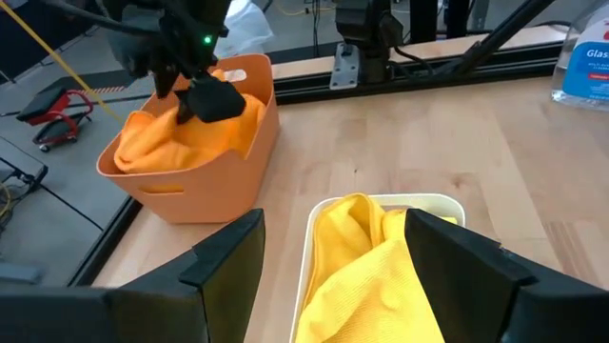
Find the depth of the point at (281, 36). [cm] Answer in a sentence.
From the lens, the point at (281, 36) is about 292.3cm away.
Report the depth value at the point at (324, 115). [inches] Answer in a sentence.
The distance from the camera to the point at (324, 115) is 21.6in.
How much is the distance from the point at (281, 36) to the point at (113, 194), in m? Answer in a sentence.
The point at (281, 36) and the point at (113, 194) sit about 1.994m from each other.
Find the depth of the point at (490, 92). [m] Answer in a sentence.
The point at (490, 92) sits 0.487m from the camera.
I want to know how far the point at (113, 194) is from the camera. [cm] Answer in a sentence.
The point at (113, 194) is at a depth of 197.3cm.
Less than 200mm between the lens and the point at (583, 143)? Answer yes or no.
no
